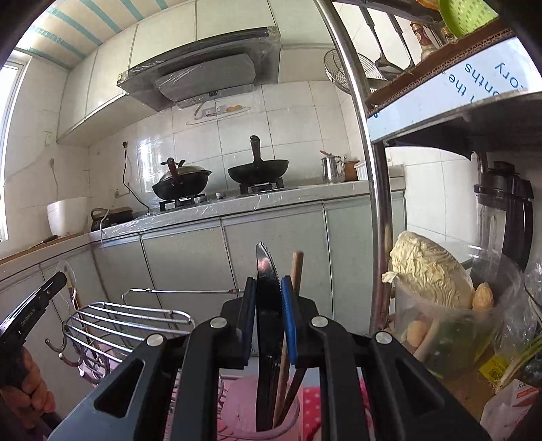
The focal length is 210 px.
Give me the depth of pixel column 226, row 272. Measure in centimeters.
Approx. 82.9 cm.
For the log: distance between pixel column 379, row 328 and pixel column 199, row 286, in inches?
Approx. 28.5 in.
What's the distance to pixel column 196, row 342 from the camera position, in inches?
Approx. 2.7 in.
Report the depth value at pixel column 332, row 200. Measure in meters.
Approx. 0.773 m.
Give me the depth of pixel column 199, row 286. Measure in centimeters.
Approx. 84.2 cm.
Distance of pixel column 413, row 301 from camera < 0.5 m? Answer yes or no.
Yes.
